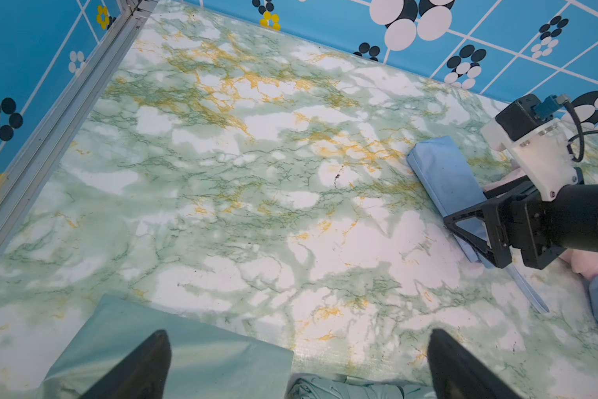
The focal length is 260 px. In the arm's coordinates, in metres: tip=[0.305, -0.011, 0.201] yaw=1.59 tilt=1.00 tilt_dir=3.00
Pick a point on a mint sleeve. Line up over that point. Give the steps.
Mint sleeve: at (226, 377)
Going straight down, the gripper lands at: (250, 349)
Offset right in the image ≈ -0.017 m
Offset up in the image ≈ -0.019 m
Image right, in the arm's axes = (cos(yaw), sin(yaw)) = (cos(1.59), sin(1.59)) = (-0.019, 1.000)
Image up, in the arm's axes = (-sin(yaw), cos(yaw)) = (-1.000, -0.019)
Move = offset right × image right + offset up × image up = -0.017 × (-0.019, 1.000) + (-0.019) × (-1.000, -0.019) = (0.019, -0.017) m
Goal = tip + move = (0.305, -0.011) + (0.019, -0.017) = (0.324, -0.028) m
Distance to move = √(0.019² + (-0.017)²) = 0.025 m
Lined up before the move (within 0.02 m)? 0.025 ≥ 0.02, so no
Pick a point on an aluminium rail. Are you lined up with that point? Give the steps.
Aluminium rail: at (6, 185)
Going straight down, the gripper lands at: (250, 349)
Offset right in the image ≈ -0.289 m
Offset up in the image ≈ 0.157 m
Image right, in the arm's axes = (cos(yaw), sin(yaw)) = (cos(1.59), sin(1.59)) = (-0.019, 1.000)
Image up, in the arm's axes = (-sin(yaw), cos(yaw)) = (-1.000, -0.019)
Move = offset right × image right + offset up × image up = -0.289 × (-0.019, 1.000) + 0.157 × (-1.000, -0.019) = (-0.152, -0.292) m
Goal = tip + move = (0.305, -0.011) + (-0.152, -0.292) = (0.153, -0.303) m
Distance to move = √((-0.152)² + (-0.292)²) = 0.329 m
Lined up (within 0.02 m)? 0.329 ≥ 0.02, so no
